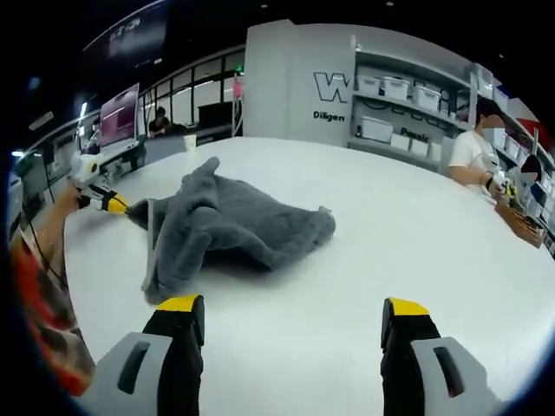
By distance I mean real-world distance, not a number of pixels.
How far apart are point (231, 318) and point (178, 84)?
18.505ft

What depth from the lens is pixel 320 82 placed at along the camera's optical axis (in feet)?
6.99

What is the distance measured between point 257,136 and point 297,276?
113.21 inches

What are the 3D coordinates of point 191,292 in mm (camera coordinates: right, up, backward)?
(-112, -90, -181)

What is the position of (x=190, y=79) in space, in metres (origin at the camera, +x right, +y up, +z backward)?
(-2.419, 3.439, -3.181)

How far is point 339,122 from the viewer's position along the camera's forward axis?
2326 millimetres

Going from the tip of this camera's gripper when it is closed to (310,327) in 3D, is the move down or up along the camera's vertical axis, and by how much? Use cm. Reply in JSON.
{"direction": "down", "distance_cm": 5.6}

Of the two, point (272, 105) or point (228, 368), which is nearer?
point (228, 368)

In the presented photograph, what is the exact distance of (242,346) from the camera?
0.447 feet

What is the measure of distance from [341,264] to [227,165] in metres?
0.52

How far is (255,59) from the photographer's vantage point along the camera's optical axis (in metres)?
2.07

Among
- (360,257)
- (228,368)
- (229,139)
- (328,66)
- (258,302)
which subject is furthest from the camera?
(328,66)

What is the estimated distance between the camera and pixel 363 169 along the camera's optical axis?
0.63 metres

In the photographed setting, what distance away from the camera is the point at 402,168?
0.74m

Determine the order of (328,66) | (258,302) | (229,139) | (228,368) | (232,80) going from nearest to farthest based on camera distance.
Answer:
1. (228,368)
2. (258,302)
3. (229,139)
4. (328,66)
5. (232,80)

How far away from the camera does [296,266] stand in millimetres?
231

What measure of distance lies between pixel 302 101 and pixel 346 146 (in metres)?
0.94

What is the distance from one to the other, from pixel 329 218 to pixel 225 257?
6.06 inches

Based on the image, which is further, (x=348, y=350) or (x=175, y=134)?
(x=175, y=134)

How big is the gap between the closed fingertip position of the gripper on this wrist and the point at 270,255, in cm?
8.2

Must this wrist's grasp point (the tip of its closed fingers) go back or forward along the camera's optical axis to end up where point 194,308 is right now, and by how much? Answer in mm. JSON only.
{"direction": "back", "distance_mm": 45}

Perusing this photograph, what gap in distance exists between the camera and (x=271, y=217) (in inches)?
9.50

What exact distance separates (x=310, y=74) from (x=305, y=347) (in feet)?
9.73

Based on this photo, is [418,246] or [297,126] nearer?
[418,246]

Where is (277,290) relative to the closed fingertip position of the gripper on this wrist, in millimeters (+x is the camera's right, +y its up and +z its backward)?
(-21, -30, -69)

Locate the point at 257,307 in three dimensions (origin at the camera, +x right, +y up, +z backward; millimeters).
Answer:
(-31, -98, -176)

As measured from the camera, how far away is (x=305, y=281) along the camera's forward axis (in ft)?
0.69
